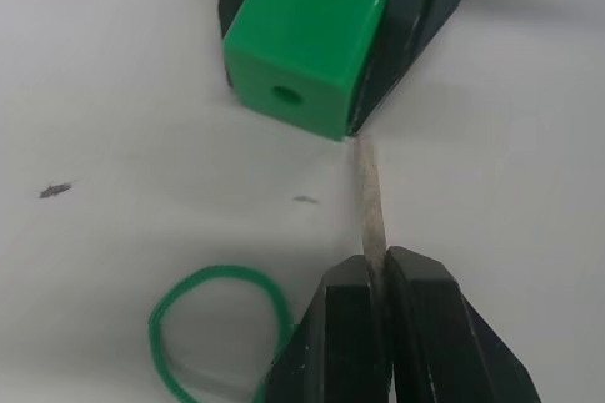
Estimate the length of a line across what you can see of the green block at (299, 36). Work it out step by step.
Physical span ~ 2.9 cm
Endpoints: (238, 15), (364, 60)
Span in the image = sqrt((364 - 238)**2 + (60 - 15)**2) = 134 px
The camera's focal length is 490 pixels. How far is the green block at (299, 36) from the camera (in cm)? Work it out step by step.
Depth = focal length * physical span / span in the image = 490 * 2.9 / 134 = 10.6 cm
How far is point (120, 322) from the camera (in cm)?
11.6
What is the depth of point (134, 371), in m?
0.113
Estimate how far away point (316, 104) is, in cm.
11.5
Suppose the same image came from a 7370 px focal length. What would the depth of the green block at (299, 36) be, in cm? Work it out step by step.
Depth = focal length * physical span / span in the image = 7370 * 2.9 / 134 = 159.5 cm
